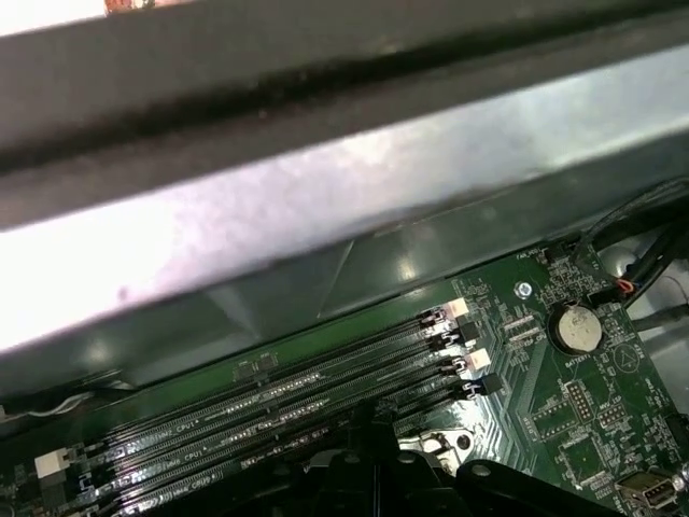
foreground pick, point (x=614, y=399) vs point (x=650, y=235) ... point (x=614, y=399)
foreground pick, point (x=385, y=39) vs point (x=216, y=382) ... point (x=385, y=39)
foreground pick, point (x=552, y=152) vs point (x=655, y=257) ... point (x=552, y=152)
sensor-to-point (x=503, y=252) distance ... 0.189 m
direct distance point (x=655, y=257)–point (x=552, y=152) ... 0.231 m
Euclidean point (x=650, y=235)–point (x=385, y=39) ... 0.251 m
